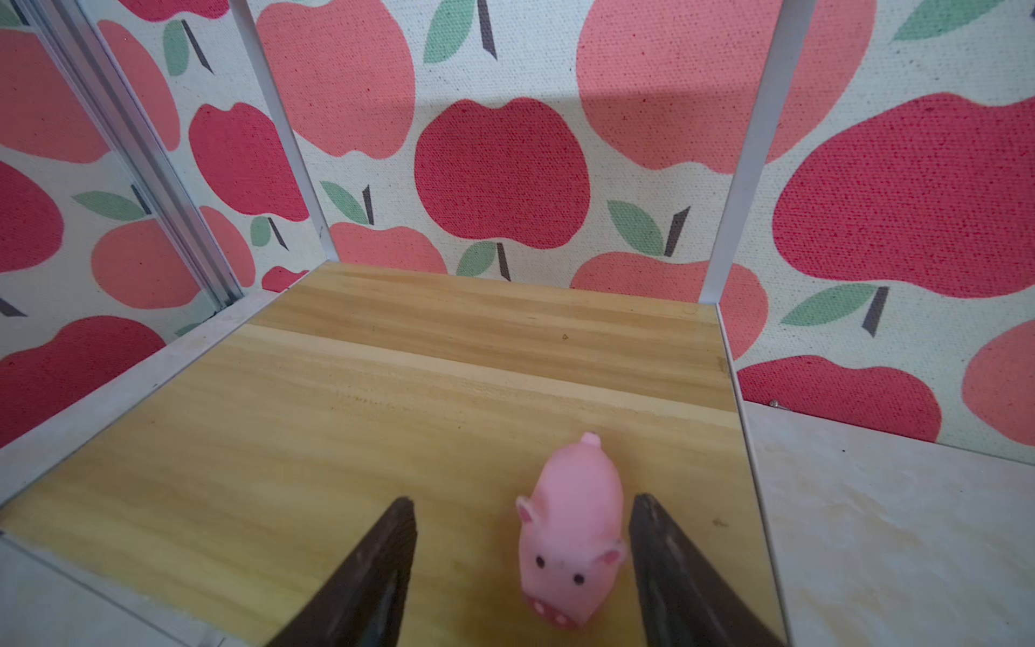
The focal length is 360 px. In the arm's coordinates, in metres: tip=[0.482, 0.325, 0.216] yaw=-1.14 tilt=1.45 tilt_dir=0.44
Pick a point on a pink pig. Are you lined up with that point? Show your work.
Pink pig: at (572, 532)
Where the gripper would land if lowered vertically: (524, 546)
Offset right in the picture ~ 0.014 m
Offset up in the picture ~ 0.001 m
Picture right, in the arm's axes = (cos(yaw), sin(yaw)) = (cos(-1.14), sin(-1.14)) = (0.418, -0.909)
Picture up, in the arm's axes = (-sin(yaw), cos(yaw)) = (0.909, 0.418)
Move = offset right * picture right + offset up * picture up = 0.014 * (0.418, -0.909) + 0.001 * (0.909, 0.418) = (0.007, -0.012) m
Target = tip + move = (0.482, 0.325) + (0.007, -0.012) = (0.489, 0.313) m
Distance to move = sqrt(0.007**2 + (-0.012)**2) = 0.014 m
Lined up (within 0.02 m)? 0.014 < 0.02, so yes
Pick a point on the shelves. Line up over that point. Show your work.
Shelves: at (392, 419)
Where the gripper would land if lowered vertically: (524, 546)
Offset right in the picture ~ -0.063 m
Offset up in the picture ~ 0.064 m
Picture right, in the arm's axes = (cos(yaw), sin(yaw)) = (cos(-1.14), sin(-1.14)) = (0.418, -0.909)
Picture up, in the arm's axes = (-sin(yaw), cos(yaw)) = (0.909, 0.418)
Move = offset right * picture right + offset up * picture up = -0.063 * (0.418, -0.909) + 0.064 * (0.909, 0.418) = (0.032, 0.084) m
Target = tip + move = (0.482, 0.325) + (0.032, 0.084) = (0.514, 0.409) m
Distance to move = sqrt(0.032**2 + 0.084**2) = 0.090 m
Lined up to begin with (within 0.02 m)? 0.090 >= 0.02, so no
